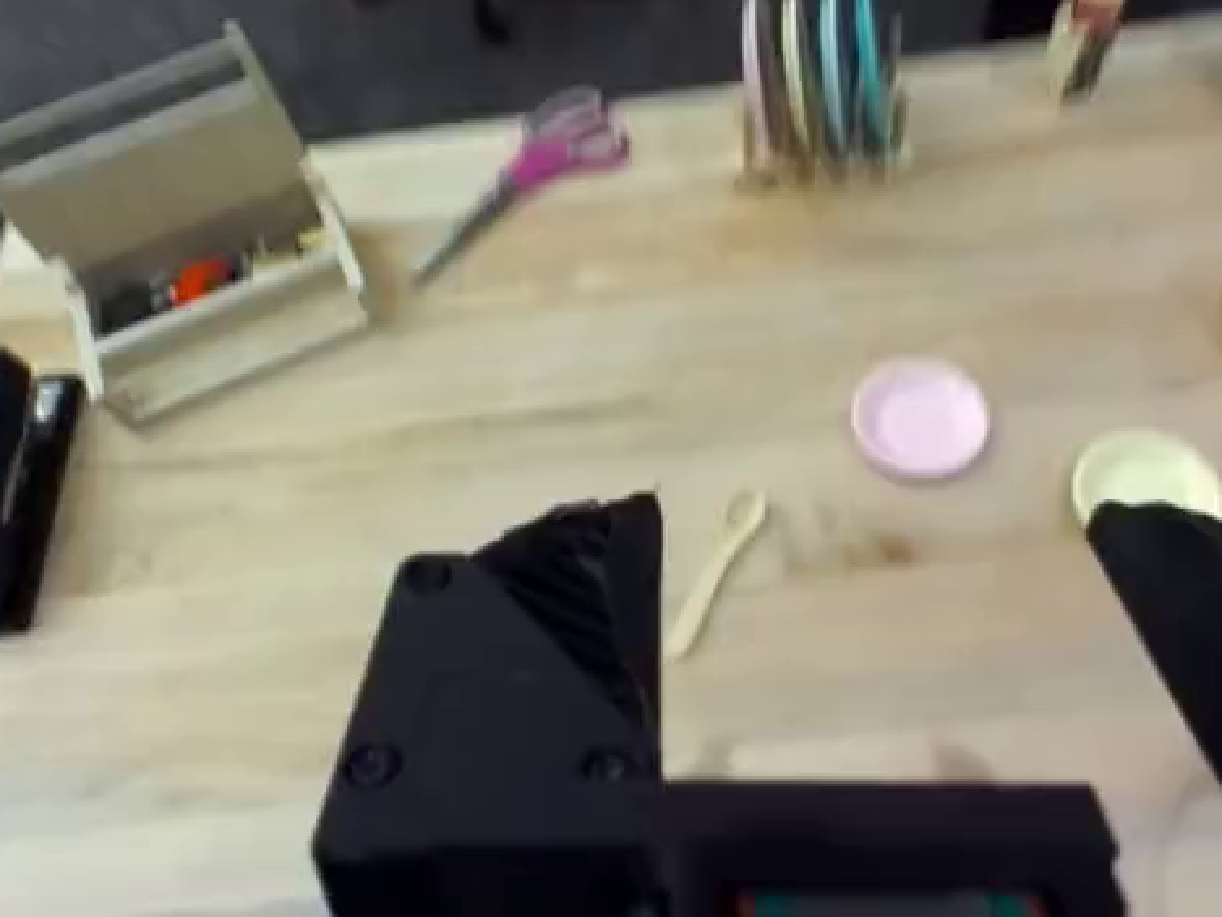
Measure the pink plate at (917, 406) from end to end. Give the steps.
Physical size ~ 7.9 cm
Edge pixels: (852, 419), (988, 419)
Size in the image = 988 - 852 = 136 px
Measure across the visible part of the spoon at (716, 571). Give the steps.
Physical size ~ 10.9 cm
Edge pixels: (674, 658), (756, 492)
Size in the image = sqrt((756 - 674)**2 + (658 - 492)**2) = 185 px
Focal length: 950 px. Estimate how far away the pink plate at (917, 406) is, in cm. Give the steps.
Distance = focal length * physical size / size in the image = 950 * 7.9 / 136 = 55.2 cm
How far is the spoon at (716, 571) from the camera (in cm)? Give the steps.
Distance = focal length * physical size / size in the image = 950 * 10.9 / 185 = 56.0 cm
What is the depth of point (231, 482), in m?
0.604
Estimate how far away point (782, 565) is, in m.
0.540
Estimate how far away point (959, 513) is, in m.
0.543
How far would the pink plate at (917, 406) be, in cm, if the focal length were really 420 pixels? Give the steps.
Distance = focal length * physical size / size in the image = 420 * 7.9 / 136 = 24.4 cm
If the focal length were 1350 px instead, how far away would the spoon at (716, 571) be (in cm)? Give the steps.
Distance = focal length * physical size / size in the image = 1350 * 10.9 / 185 = 79.5 cm
